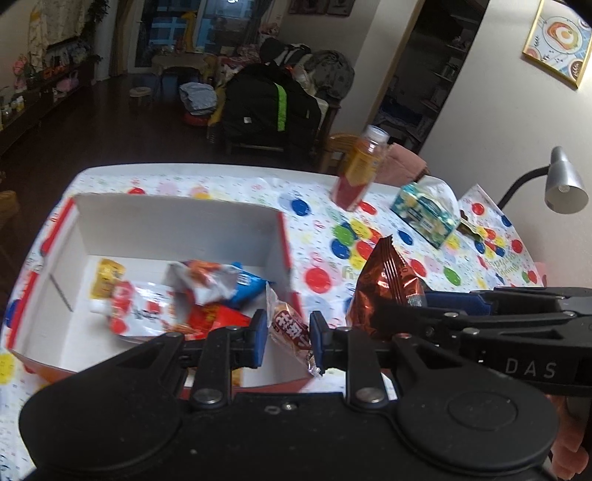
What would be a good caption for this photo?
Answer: A robotic gripper works above a dotted tablecloth beside an open box of packaged items.
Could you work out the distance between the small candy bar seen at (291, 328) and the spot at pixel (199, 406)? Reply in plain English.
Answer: It's about 0.09 meters.
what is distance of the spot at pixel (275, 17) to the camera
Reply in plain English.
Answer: It's roughly 3.21 meters from the lens.
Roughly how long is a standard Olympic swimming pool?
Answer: An Olympic swimming pool is 50 meters long.
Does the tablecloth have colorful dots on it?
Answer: Yes, it does.
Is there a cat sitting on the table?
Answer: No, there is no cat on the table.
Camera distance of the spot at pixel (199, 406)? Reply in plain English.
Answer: The depth is 0.06 meters.
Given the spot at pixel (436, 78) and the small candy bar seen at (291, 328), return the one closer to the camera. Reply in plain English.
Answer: It looks like the small candy bar seen at (291, 328) is nearer.
